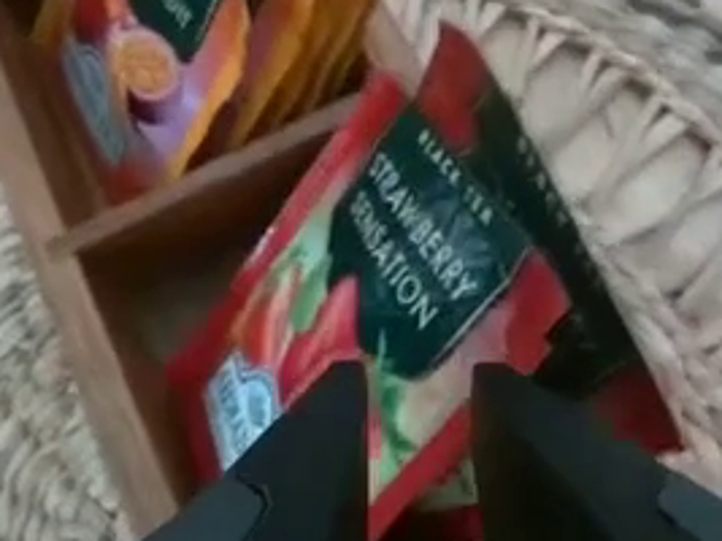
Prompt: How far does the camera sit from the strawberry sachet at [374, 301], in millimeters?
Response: Approx. 127 millimeters

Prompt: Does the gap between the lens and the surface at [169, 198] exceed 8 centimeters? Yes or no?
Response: Yes

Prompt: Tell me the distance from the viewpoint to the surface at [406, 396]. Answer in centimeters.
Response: Approx. 12.2 centimeters

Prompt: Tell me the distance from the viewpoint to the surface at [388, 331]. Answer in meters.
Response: Approx. 0.125 meters

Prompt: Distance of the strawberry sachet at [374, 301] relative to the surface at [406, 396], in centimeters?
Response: Approx. 1.5 centimeters

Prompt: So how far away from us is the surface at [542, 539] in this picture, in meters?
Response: Approx. 0.081 meters

